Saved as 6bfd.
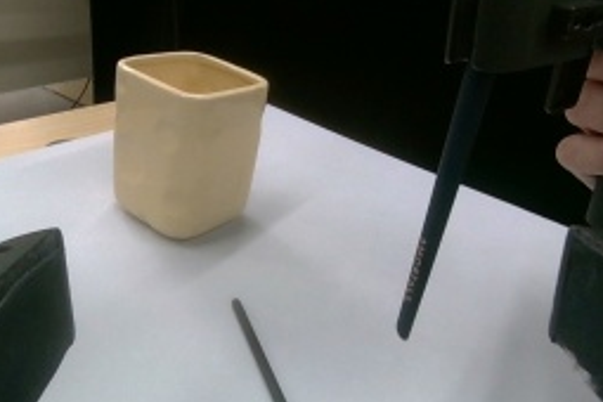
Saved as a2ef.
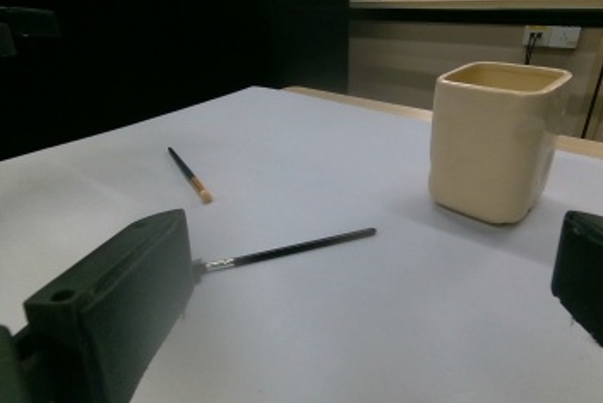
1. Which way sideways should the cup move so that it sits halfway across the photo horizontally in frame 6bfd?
right
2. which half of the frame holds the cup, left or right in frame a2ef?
right
